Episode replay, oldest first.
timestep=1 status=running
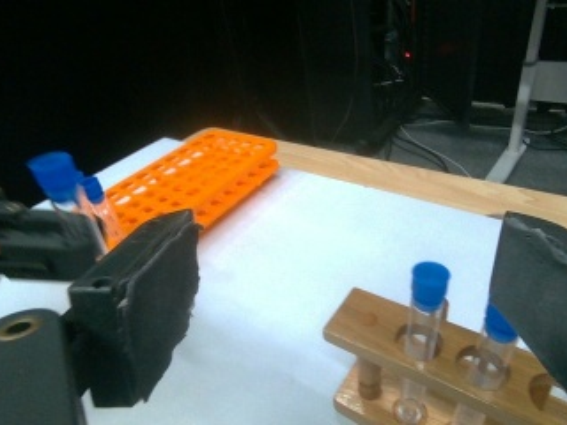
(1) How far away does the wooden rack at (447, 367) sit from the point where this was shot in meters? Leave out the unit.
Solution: 0.17
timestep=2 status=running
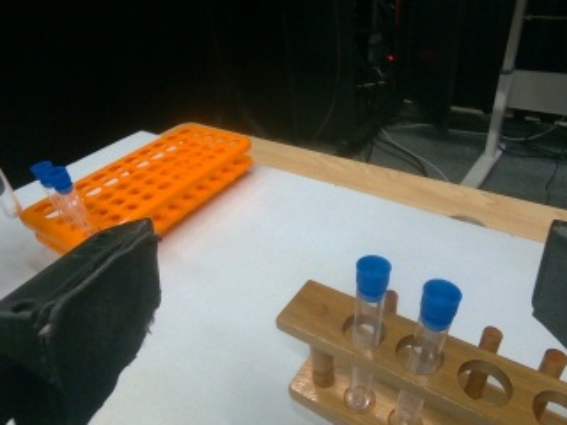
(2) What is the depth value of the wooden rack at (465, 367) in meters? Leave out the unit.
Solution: 0.18
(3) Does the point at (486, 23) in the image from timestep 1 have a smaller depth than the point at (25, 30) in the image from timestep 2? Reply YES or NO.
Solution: NO
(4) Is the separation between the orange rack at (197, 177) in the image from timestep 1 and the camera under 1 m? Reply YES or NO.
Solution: YES
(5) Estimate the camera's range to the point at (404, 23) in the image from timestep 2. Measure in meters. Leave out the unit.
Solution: 1.89
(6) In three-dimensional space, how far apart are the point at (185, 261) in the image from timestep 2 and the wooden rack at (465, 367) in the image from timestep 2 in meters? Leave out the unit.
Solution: 0.28
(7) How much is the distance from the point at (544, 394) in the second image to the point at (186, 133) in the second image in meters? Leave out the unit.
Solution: 0.49
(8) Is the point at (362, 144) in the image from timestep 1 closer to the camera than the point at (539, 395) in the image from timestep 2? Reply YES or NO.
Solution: NO
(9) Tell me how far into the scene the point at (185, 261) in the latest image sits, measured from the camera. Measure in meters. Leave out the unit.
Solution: 0.39
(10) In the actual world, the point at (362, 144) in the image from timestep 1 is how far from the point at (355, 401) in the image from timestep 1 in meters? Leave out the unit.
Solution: 1.57
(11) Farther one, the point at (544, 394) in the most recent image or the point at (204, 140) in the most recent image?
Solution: point at (204, 140) in the most recent image
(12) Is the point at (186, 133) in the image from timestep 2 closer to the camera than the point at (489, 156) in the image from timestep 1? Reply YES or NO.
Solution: YES
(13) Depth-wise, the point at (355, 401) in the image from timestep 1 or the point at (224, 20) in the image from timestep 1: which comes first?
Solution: point at (355, 401) in the image from timestep 1
